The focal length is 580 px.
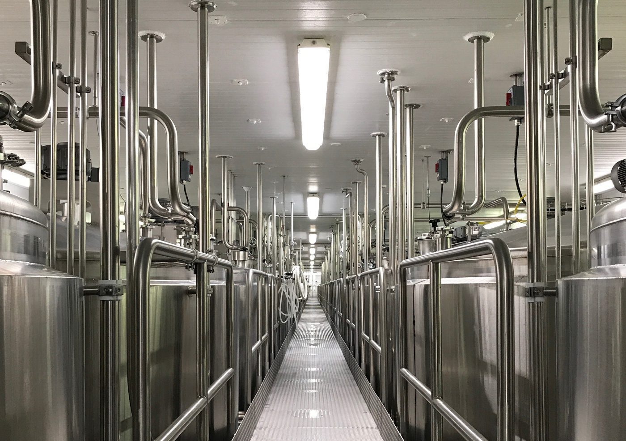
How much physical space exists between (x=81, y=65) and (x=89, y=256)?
31.3 inches

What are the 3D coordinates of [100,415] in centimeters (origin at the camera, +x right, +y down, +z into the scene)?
(-59, 54, 159)

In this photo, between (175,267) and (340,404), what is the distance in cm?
255

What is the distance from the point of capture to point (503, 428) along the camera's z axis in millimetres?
1490

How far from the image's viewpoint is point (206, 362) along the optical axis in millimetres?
2324

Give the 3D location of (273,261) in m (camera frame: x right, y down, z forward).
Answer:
(-0.62, 0.65, 9.06)

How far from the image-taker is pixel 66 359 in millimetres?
1312

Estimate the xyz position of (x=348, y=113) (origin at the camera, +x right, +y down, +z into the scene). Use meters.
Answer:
(0.34, -1.02, 5.53)

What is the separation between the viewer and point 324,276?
84.4 ft

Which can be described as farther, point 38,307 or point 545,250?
point 545,250

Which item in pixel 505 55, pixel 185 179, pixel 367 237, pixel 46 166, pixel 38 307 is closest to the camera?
pixel 38 307

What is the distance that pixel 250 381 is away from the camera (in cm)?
438

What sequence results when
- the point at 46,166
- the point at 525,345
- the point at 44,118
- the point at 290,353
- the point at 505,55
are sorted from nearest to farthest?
the point at 44,118, the point at 525,345, the point at 46,166, the point at 505,55, the point at 290,353

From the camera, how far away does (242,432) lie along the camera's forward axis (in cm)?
336

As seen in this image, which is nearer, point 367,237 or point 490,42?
point 490,42

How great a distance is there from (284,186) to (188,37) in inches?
229

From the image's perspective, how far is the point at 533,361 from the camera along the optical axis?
1.52 m

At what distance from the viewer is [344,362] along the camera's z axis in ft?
24.1

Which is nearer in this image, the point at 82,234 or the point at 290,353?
the point at 82,234

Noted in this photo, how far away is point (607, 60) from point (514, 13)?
1.20 metres

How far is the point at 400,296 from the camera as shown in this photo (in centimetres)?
327

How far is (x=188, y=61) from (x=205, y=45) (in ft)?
3.65

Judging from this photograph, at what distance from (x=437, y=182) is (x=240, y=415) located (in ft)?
21.3
